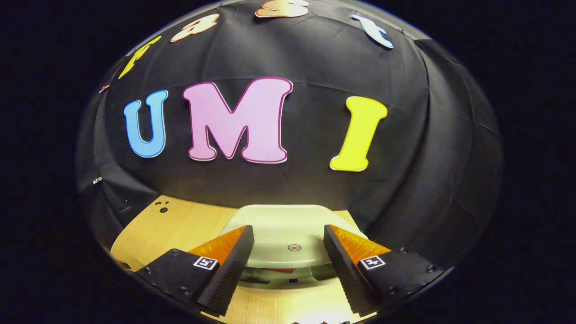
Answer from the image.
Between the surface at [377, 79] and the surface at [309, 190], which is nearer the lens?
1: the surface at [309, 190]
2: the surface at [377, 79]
2

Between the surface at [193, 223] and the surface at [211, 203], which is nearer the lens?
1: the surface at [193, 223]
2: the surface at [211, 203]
1

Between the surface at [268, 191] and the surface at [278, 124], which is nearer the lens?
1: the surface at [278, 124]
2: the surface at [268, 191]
1

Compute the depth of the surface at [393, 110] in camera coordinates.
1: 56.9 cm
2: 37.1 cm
2

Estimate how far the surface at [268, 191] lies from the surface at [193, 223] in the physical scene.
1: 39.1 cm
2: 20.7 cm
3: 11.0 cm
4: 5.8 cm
1

